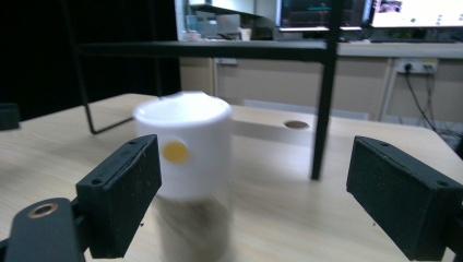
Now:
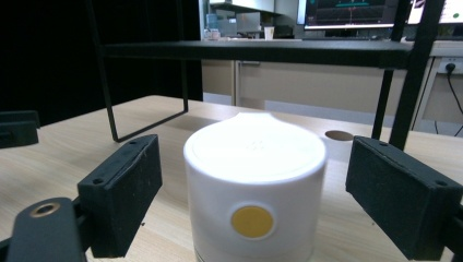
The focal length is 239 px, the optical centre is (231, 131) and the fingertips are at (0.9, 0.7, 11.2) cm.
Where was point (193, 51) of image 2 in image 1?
[162, 50]
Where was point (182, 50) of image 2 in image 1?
[153, 49]
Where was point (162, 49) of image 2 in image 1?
[136, 47]
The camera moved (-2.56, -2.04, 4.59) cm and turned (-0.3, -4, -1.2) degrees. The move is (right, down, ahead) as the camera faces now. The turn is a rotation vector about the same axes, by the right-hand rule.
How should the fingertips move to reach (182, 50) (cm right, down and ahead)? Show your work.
In image 1: (153, 49)
Lens distortion: small, but the shift is too small to rely on once the turn is undone
Depth by eye ≈ 27.6 cm
Right of the camera = (x − centre x) × depth ÷ focal length = (182 − 231) × 27.6 ÷ 239 = -5.7 cm
Down from the camera = (y − centre y) × depth ÷ focal length = (50 − 131) × 27.6 ÷ 239 = -9.4 cm
From the fingertips = (right, down, depth) − fingertips = (-5.7, -9.4, 27.6) − (0.9, 0.7, 11.2) = (-6.6, -10.1, 16.4) cm
Is that point where the fingertips would close? no
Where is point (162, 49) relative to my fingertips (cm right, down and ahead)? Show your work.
In image 1: (136, 47)
Lens distortion: small
Without the rotation = (136, 47) rotated by (0.3, 4, 1.2) degrees = (156, 46)
Parallax in x = 156 − 162 = -6 px, too small to triangulate
Depth by eye ≈ 29.3 cm
Right of the camera = (x − centre x) × depth ÷ focal length = (162 − 231) × 29.3 ÷ 239 = -8.5 cm
Down from the camera = (y − centre y) × depth ÷ focal length = (49 − 131) × 29.3 ÷ 239 = -10.1 cm
From the fingertips = (right, down, depth) − fingertips = (-8.5, -10.1, 29.3) − (0.9, 0.7, 11.2) = (-9.4, -10.8, 18.1) cm
Is that point where the fingertips would close? no
